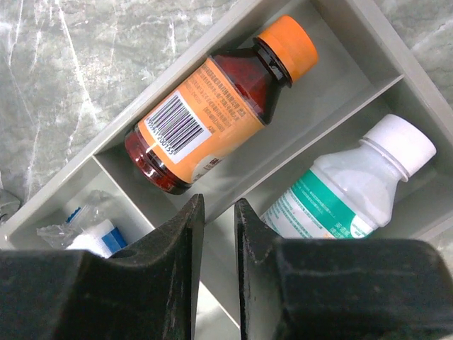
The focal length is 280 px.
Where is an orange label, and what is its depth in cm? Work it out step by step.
Position in the image: (203, 120)
Edge pixels: (157, 155), (236, 91)
Apparent size = √((236 - 157)² + (155 - 91)²) = 102 px
Actual size ≈ 4.8 cm
Depth = focal length × actual size / apparent size = 280 × 4.8 / 102 = 13.2 cm
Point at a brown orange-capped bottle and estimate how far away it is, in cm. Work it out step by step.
Position in the image: (225, 102)
Edge pixels: (140, 169), (306, 35)
Apparent size = √((306 - 140)² + (169 - 35)²) = 213 px
Actual size ≈ 9.9 cm
Depth = focal length × actual size / apparent size = 280 × 9.9 / 213 = 13.0 cm
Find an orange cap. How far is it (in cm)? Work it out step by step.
Position in the image: (285, 37)
Edge pixels: (273, 23), (309, 69)
Apparent size = √((309 - 273)² + (69 - 23)²) = 58 px
Actual size ≈ 2.6 cm
Depth = focal length × actual size / apparent size = 280 × 2.6 / 58 = 12.6 cm
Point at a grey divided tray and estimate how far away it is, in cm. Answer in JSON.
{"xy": [367, 77], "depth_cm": 15.3}
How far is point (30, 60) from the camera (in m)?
0.18
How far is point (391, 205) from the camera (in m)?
0.13
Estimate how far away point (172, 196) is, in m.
0.18
